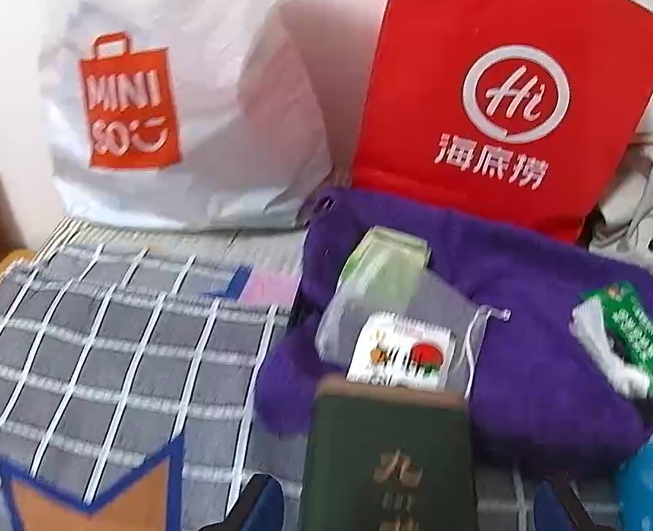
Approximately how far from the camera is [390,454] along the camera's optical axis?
184mm

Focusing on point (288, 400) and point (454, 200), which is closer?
point (288, 400)

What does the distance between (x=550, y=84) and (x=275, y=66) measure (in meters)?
0.21

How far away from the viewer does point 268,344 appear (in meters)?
0.30

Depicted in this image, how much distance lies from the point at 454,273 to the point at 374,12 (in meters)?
0.27

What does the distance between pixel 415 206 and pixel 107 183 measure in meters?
0.26

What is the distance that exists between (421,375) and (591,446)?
0.12m

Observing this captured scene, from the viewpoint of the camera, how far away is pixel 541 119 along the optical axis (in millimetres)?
327

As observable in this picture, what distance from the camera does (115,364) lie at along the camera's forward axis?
0.28 metres

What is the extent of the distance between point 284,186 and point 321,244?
6.9cm

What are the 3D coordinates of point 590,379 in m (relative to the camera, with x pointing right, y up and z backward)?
(0.206, -0.084, -0.301)

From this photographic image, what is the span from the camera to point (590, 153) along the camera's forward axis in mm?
335

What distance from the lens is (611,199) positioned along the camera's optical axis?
387mm

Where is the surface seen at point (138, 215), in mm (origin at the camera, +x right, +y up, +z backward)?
(-163, 49, -366)

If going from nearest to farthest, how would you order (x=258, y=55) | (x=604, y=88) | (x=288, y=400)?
1. (x=288, y=400)
2. (x=258, y=55)
3. (x=604, y=88)

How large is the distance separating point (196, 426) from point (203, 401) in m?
0.02

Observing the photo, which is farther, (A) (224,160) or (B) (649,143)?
(B) (649,143)

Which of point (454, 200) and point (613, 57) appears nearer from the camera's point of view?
point (613, 57)

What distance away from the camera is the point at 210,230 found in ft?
1.26

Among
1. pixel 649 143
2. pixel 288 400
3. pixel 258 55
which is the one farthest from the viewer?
pixel 649 143

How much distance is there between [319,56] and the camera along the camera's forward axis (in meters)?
0.43

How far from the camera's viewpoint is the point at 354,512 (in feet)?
0.54

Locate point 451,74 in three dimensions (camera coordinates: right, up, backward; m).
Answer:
(0.089, 0.154, -0.322)
